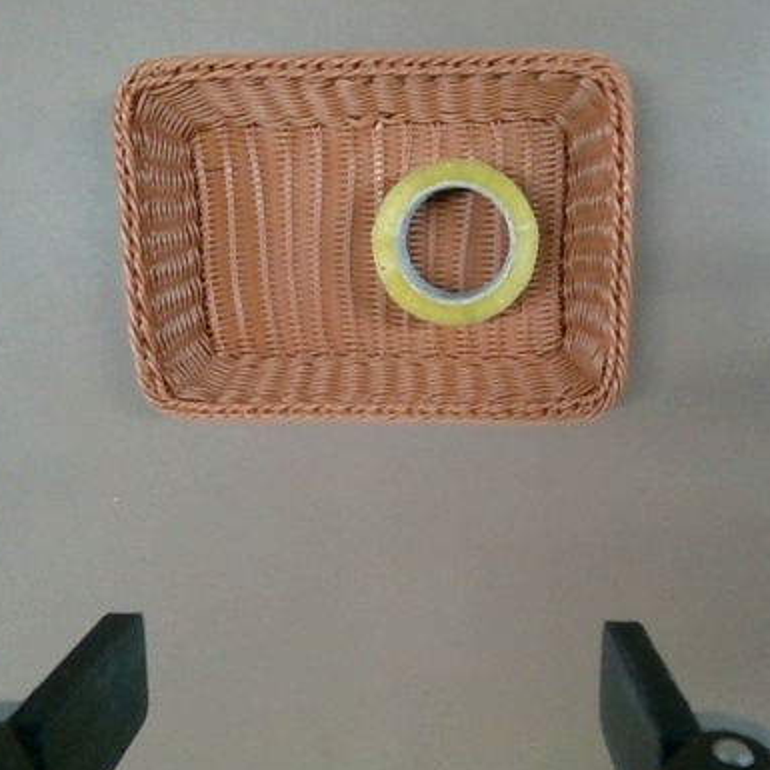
Query: Standing equally far from each, which of the basket at pixel (261,163) or the tape would call for the shorter focal length to fill the shot?
Result: the basket
Query: In a largest-first ranking, would it be wrong to place the tape ahead of the basket at pixel (261,163)?
Result: yes
